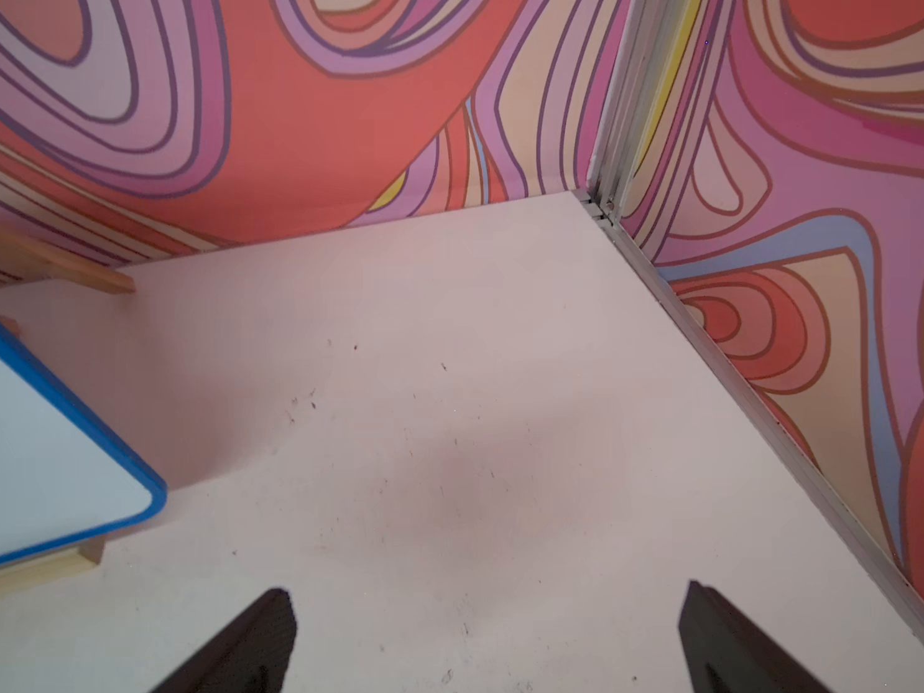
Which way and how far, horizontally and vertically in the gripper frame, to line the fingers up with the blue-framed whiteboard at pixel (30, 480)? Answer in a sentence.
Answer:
Aligning the claw with the blue-framed whiteboard at pixel (30, 480) in the gripper's own frame takes 19.5 centimeters left and 2.7 centimeters down.
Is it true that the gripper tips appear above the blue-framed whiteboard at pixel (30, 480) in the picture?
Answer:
No.
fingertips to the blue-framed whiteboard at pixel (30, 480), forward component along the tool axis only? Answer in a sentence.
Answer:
Projected onto the approach axis, the distance from the fingertips to the blue-framed whiteboard comes to 7.2 centimeters.
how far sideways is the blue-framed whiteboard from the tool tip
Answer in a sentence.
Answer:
Measured left/right from the fingertips, the blue-framed whiteboard sits 19.5 centimeters left.
